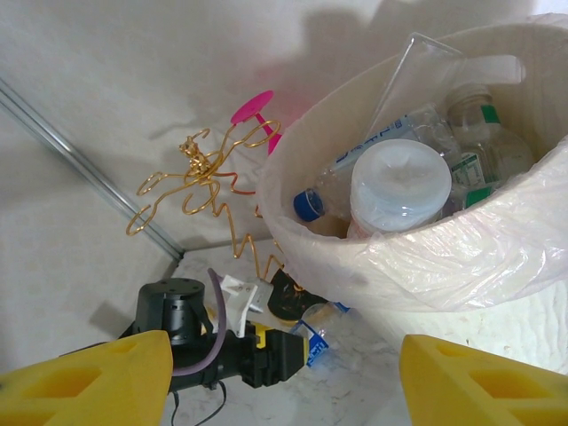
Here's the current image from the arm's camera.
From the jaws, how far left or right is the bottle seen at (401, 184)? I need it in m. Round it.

Approximately 0.06 m right.

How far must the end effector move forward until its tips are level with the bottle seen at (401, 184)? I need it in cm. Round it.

Roughly 12 cm ahead of the tips.

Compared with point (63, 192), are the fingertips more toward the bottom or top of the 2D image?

The fingertips are nearer the bottom of the 2D image than point (63, 192).

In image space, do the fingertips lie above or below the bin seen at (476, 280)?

In the picture, the fingertips are below the bin seen at (476, 280).

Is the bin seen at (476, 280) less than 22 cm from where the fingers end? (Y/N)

Y.

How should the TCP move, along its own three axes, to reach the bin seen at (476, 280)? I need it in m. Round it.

Move the gripper 0.12 m right, 0.06 m down and 0.11 m forward.

